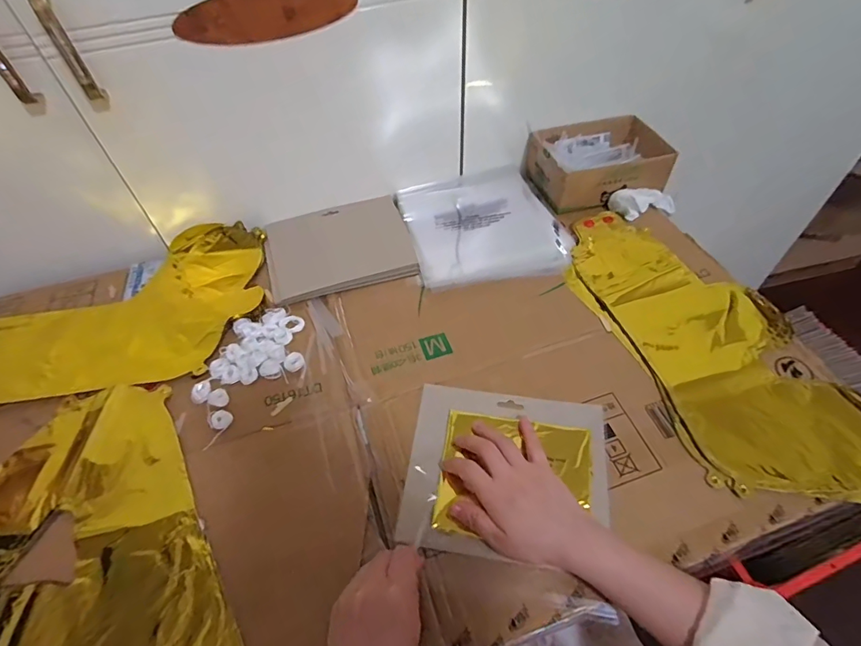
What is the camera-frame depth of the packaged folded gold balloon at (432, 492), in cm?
44.5
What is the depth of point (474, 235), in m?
0.654
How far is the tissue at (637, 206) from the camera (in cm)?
67.7
